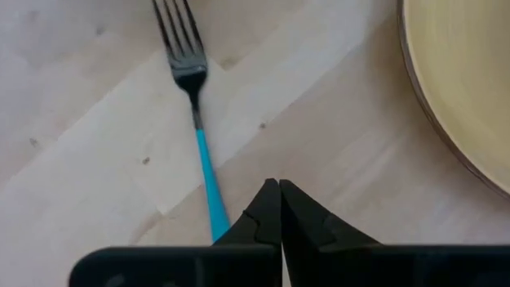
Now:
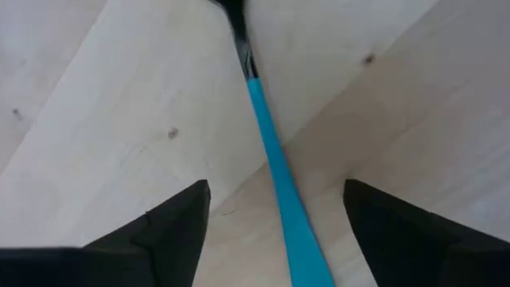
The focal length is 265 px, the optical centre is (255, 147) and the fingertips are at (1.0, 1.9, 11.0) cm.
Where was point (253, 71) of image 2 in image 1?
[200, 126]
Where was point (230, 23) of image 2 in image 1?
[190, 101]
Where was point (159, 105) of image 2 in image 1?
[140, 143]
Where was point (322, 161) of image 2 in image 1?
[237, 180]
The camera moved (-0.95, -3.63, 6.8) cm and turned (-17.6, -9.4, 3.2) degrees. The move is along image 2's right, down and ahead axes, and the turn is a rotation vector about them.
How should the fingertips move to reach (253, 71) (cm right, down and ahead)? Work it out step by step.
Match in image 1: (200, 126)
Lens distortion: small
Corrected for the turn = (200, 126) rotated by (17.6, 9.4, -3.2) degrees = (239, 43)
Parallax in y = 43 − 71 = -28 px
Pixels from centre = 43 − 147 = -104 px
Depth = (focal length × move down − pixels from centre × move ahead) ÷ parallax = (265 × (-3.63) − (-104) × 6.8) ÷ (-28) = (-961.95 − (-707.2)) ÷ (-28) = -254.75 ÷ (-28) = 9.1 cm
Right of the camera = (x − centre x) × depth ÷ focal length = (253 − 255) × 9.1 ÷ 265 = -0.1 cm
Down from the camera = (y − centre y) × depth ÷ focal length = (71 − 147) × 9.1 ÷ 265 = -2.6 cm
From the fingertips = (right, down, depth) − fingertips = (-0.1, -2.6, 9.1) − (1.0, 1.9, 11.0) = (-1.1, -4.5, -1.9) cm
Is that point where the fingertips would close? no
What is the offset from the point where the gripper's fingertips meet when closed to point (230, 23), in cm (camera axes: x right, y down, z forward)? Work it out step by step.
Match in image 1: (190, 101)
Lens distortion: small
Corrected for the turn = (190, 101) rotated by (17.6, 9.4, -3.2) degrees = (226, 15)
Parallax in y = 15 − 23 = -8 px, too small to triangulate
Estimated depth ≈ 9.6 cm
Right of the camera = (x − centre x) × depth ÷ focal length = (230 − 255) × 9.6 ÷ 265 = -0.9 cm
Down from the camera = (y − centre y) × depth ÷ focal length = (23 − 147) × 9.6 ÷ 265 = -4.5 cm
From the fingertips = (right, down, depth) − fingertips = (-0.9, -4.5, 9.6) − (1.0, 1.9, 11.0) = (-1.9, -6.4, -1.4) cm
Is that point where the fingertips would close? no
